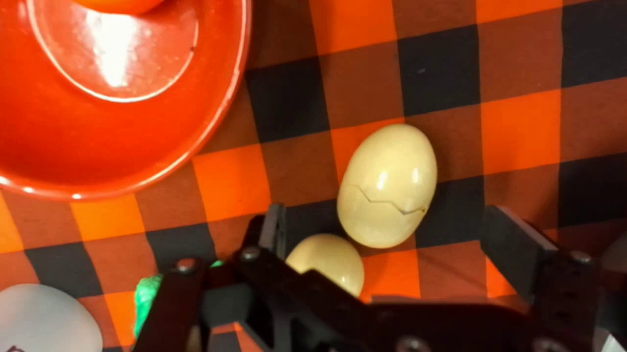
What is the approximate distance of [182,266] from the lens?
104mm

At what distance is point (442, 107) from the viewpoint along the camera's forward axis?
18.9 centimetres

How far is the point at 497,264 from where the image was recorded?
0.149m

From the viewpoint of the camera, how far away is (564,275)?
101mm

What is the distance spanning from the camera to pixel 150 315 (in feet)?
0.290

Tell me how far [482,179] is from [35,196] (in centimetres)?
21.9

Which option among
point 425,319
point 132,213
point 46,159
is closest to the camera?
point 425,319

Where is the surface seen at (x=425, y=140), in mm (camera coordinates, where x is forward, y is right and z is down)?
(166, 51, -17)

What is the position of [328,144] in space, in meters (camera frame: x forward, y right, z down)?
(0.198, 0.007, -0.018)

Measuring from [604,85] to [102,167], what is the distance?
24.9cm

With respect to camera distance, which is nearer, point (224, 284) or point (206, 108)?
point (224, 284)

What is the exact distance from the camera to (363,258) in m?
0.218

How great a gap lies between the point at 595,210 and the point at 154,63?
0.254 metres

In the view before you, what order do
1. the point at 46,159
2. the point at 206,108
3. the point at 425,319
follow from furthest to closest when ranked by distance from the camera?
the point at 46,159, the point at 206,108, the point at 425,319

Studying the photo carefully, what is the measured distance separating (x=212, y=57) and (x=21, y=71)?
0.336ft

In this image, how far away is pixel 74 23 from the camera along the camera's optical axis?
183 mm

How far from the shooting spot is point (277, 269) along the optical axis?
108 millimetres

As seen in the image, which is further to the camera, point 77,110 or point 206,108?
point 77,110

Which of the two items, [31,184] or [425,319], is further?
[31,184]

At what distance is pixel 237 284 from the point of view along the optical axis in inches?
4.33

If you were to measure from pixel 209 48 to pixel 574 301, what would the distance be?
6.70 inches

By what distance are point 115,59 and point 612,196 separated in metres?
0.278

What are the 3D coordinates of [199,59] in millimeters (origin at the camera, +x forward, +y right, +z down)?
(182, -59, -60)
